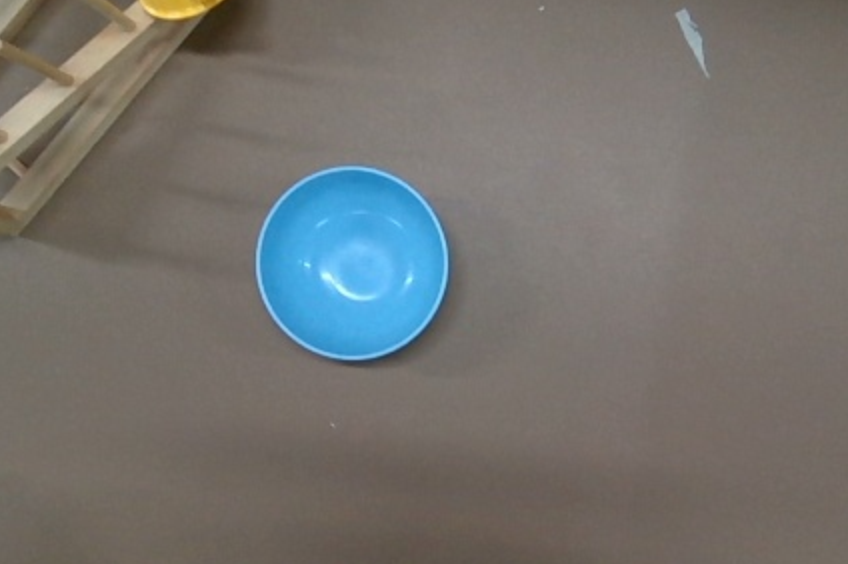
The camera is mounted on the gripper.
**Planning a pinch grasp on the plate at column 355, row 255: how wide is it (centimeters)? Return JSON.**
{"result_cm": 13.3}

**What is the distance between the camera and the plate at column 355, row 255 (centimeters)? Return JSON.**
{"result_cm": 57.4}

